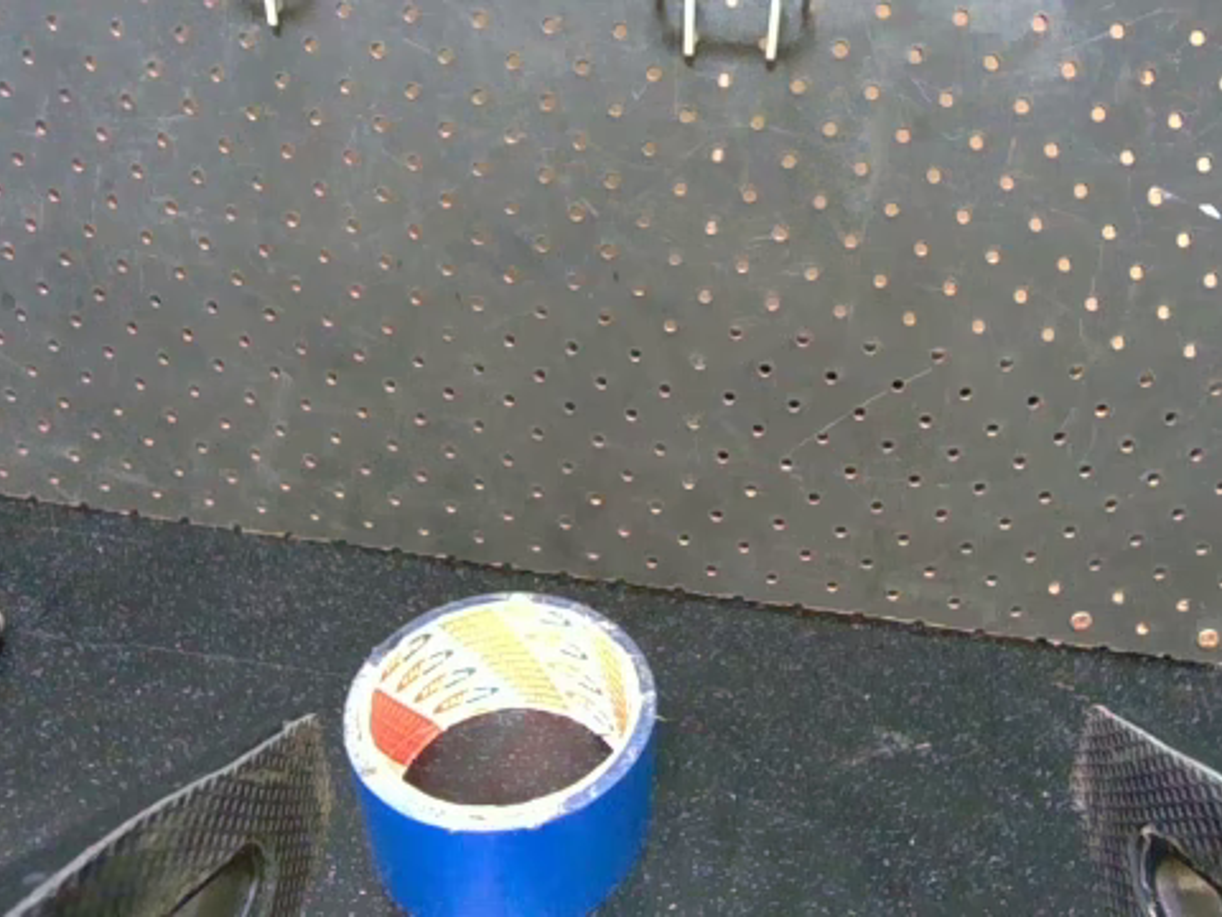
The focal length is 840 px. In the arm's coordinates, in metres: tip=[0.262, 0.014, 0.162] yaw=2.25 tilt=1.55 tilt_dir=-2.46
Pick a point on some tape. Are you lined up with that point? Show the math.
Tape: pixel (502, 750)
Spot straight below the gripper: below the picture
Gap right in the picture ≈ -0.061 m
Gap up in the picture ≈ 0.131 m
Picture right, in the arm's axes = (cos(yaw), sin(yaw)) = (cos(2.25), sin(2.25)) = (-0.628, 0.778)
Picture up, in the arm's axes = (-sin(yaw), cos(yaw)) = (-0.778, -0.628)
Move = gap right * picture right + gap up * picture up = -0.061 * (-0.628, 0.778) + 0.131 * (-0.778, -0.628) = (-0.064, -0.130) m
Goal = tip + move = (0.262, 0.014) + (-0.064, -0.130) = (0.198, -0.116) m
Distance to move = sqrt((-0.064)^2 + (-0.130)^2) = 0.145 m
Lined up (within 0.02 m)? 0.145 >= 0.02, so no
